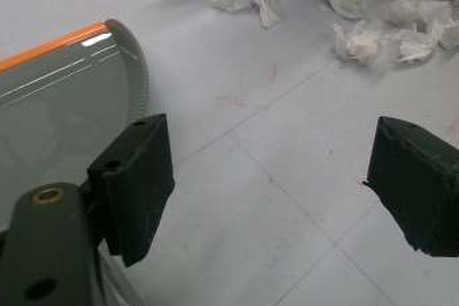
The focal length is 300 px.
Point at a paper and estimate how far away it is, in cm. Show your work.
Position in the image: (358, 44)
Endpoints: (335, 46), (378, 40)
Span in the image = √((378 − 335)² + (46 − 40)²) = 43 px
Physical span ≈ 3.6 cm
Depth = focal length × physical span / span in the image = 300 × 3.6 / 43 = 25.1 cm
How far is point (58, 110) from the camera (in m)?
0.188
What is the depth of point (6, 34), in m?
0.219
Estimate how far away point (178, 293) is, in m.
0.143
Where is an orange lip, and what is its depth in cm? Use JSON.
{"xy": [15, 60], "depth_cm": 20.0}
